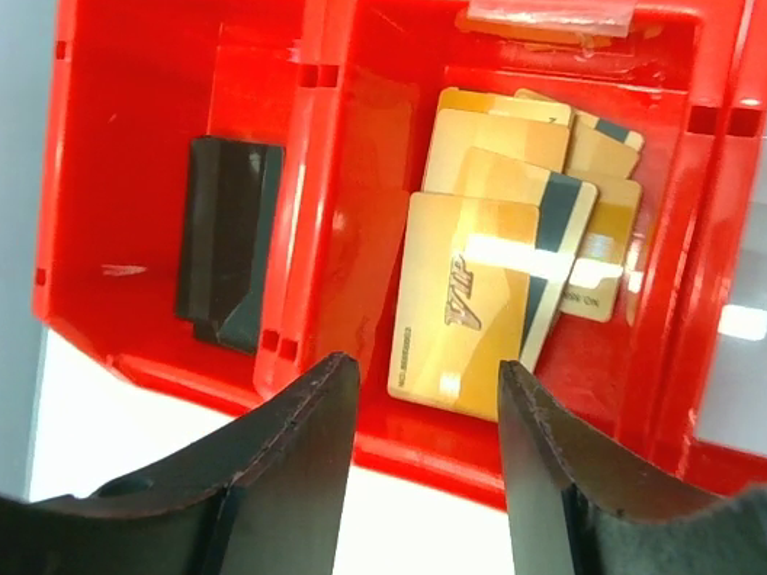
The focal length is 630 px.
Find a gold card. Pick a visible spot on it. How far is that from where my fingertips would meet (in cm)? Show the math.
Where the fingertips would meet: pixel (423, 371), depth ≈ 14.9 cm
Gold card: pixel (545, 111), depth ≈ 23.9 cm
Forward = object depth − fingertip depth = 23.9 − 14.9 = 9.0 cm
Right of the fingertips ≈ 4.3 cm
Down from the fingertips ≈ -8.9 cm
Distance = √(forward² + right² + down²) = √(9.0² + 4.3² + (-8.9)²) = 13.4 cm
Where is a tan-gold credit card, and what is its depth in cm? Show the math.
Position in the image: (464, 288)
Opposite edges: (448, 408), (475, 199)
Size in the image = √((475 − 448)² + (408 − 199)²) = 211 px
Physical size ≈ 8.5 cm
Depth = focal length × physical size ÷ size in the image = 630 × 8.5 ÷ 211 = 25.4 cm
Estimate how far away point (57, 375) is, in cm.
36.7
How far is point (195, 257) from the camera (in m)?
0.30
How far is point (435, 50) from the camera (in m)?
0.24
